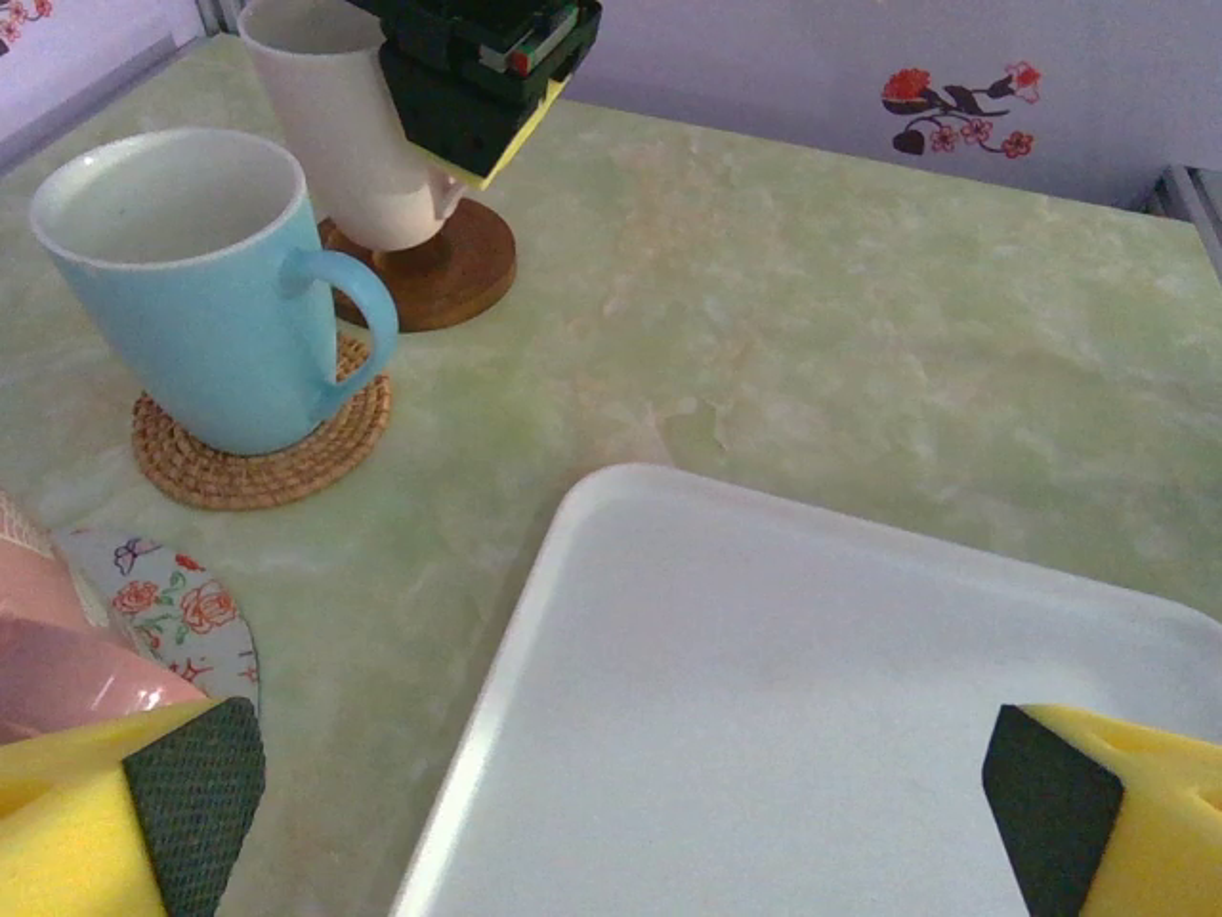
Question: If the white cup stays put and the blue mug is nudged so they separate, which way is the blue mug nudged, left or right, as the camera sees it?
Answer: left

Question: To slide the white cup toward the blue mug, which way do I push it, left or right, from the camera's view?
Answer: left

